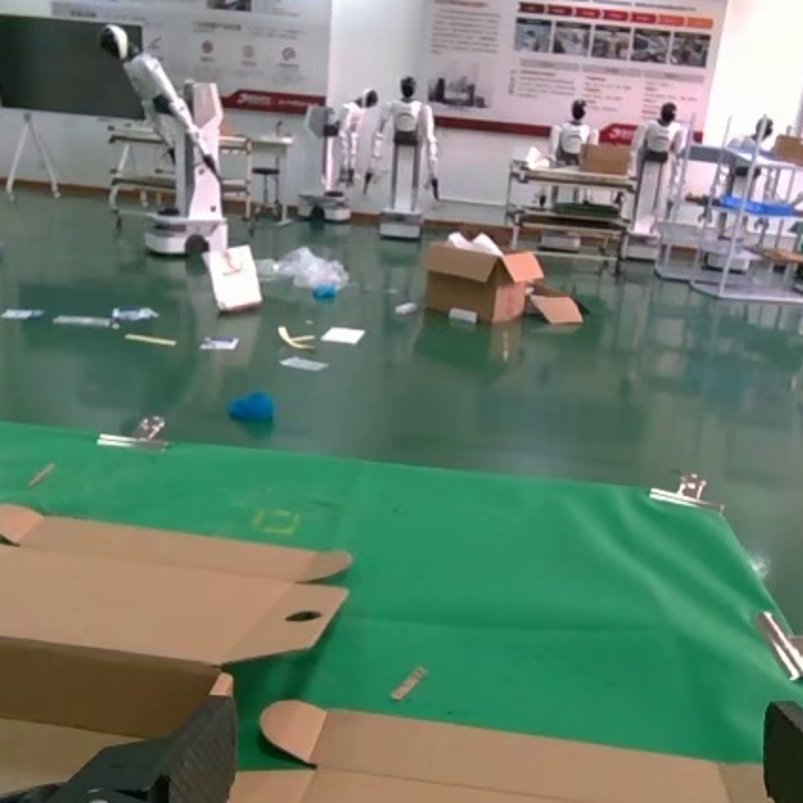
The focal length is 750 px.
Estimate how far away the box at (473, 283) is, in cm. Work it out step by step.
True span ~ 59.9 cm
Edges: (426, 278), (526, 289)
Span in pixels = sqrt((526 - 426)**2 + (289 - 278)**2) = 101 px
Depth = focal length * true span / span in pixels = 750 * 59.9 / 101 = 444.8 cm
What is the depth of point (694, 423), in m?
3.248
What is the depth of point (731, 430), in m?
3.214
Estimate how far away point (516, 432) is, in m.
2.957
